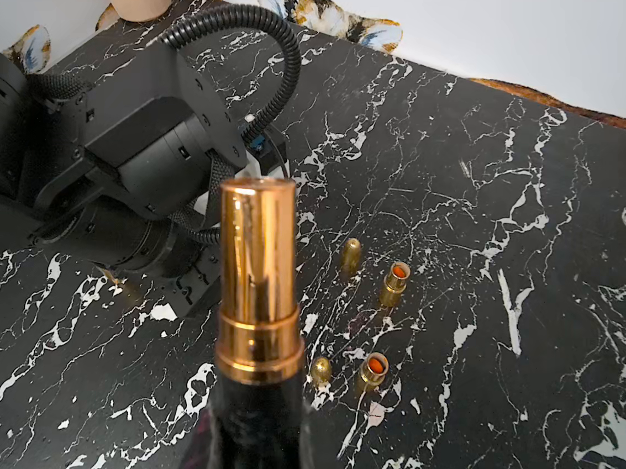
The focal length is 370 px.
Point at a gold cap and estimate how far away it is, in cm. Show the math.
Position in the image: (261, 344)
Edge pixels: (259, 178), (259, 383)
Apparent size = 383 - 178 = 205 px
Physical size ≈ 3.7 cm
Distance = focal length × physical size / apparent size = 370 × 3.7 / 205 = 6.7 cm
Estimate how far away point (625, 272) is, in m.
0.367
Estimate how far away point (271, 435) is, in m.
0.075
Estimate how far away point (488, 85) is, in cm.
53.5
